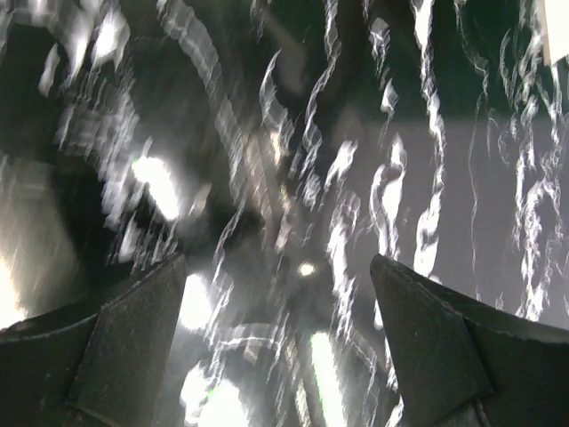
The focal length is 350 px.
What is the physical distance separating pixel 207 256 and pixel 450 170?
177mm

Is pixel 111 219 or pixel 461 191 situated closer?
pixel 111 219

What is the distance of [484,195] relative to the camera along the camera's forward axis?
0.873ft

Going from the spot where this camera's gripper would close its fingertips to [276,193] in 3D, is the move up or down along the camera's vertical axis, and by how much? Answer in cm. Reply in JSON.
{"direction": "up", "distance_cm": 3.1}

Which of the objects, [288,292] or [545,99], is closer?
[288,292]

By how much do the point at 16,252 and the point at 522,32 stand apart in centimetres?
33.4

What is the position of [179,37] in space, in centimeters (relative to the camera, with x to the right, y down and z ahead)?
(-4.5, -7.5, 14.4)

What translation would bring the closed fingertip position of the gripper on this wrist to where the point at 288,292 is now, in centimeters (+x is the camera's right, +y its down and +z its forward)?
(0.3, 2.3, 4.7)

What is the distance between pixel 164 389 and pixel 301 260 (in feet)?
0.317

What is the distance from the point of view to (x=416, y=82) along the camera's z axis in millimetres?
211

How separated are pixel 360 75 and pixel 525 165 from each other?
0.617ft

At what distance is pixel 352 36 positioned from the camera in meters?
0.184

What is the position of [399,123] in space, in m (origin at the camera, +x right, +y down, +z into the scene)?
(0.069, -0.057, 0.211)

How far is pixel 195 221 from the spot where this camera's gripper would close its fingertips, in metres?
0.046

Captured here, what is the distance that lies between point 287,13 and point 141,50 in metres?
0.071

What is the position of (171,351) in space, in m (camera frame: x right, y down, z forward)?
(-0.057, 0.067, 0.170)

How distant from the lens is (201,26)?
0.148 metres

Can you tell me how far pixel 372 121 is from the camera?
201 mm

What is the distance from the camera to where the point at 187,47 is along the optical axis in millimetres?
147

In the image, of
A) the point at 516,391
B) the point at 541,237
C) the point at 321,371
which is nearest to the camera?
the point at 516,391

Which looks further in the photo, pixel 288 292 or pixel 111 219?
pixel 288 292

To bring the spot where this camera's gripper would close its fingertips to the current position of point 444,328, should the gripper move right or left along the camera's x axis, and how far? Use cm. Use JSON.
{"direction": "right", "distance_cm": 4.2}

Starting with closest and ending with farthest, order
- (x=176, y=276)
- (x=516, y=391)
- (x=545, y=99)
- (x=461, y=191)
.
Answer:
(x=516, y=391), (x=176, y=276), (x=461, y=191), (x=545, y=99)

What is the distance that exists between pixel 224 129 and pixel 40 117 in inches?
2.81

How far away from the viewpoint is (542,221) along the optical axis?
1.040 feet

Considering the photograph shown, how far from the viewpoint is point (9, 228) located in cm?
13.0

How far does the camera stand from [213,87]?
15.5 centimetres
